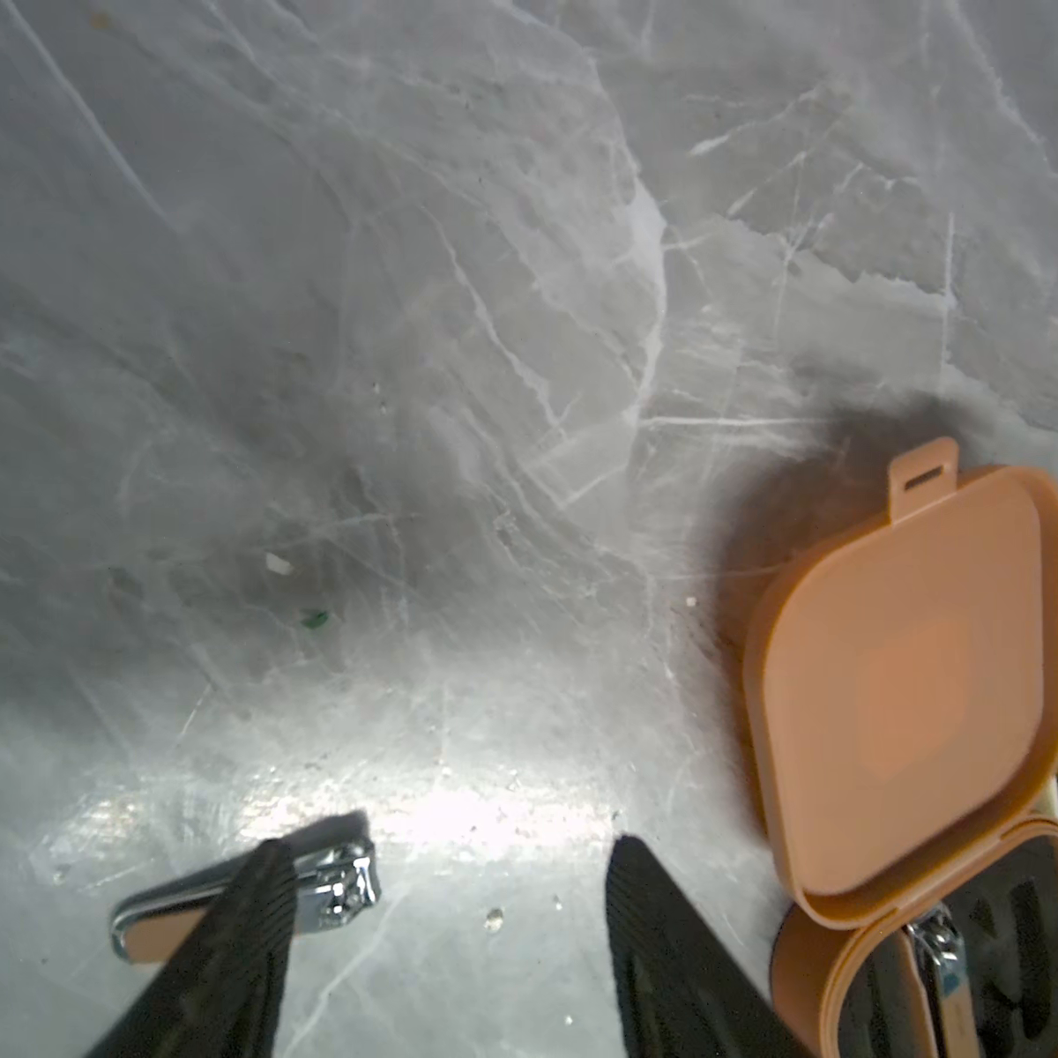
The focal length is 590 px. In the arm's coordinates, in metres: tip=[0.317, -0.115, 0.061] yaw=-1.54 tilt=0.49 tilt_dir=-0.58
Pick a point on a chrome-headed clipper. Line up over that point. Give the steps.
Chrome-headed clipper: pixel (339, 885)
Spot straight below the gripper: (404, 743)
Error right in the image ≈ -0.016 m
Error up in the image ≈ -0.032 m
Image right, in the arm's axes = (cos(yaw), sin(yaw)) = (cos(-1.54), sin(-1.54)) = (0.031, -1.000)
Image up, in the arm's axes = (-sin(yaw), cos(yaw)) = (1.000, 0.031)
Move = error right · image right + error up · image up = -0.016 · (0.031, -1.000) + (-0.032) · (1.000, 0.031) = (-0.032, 0.015) m
New position = tip + move = (0.317, -0.115) + (-0.032, 0.015) = (0.285, -0.100) m
Length of the move = √((-0.032)² + 0.015²) = 0.035 m
Lined up before the move (within 0.02 m)? 0.035 ≥ 0.02, so no
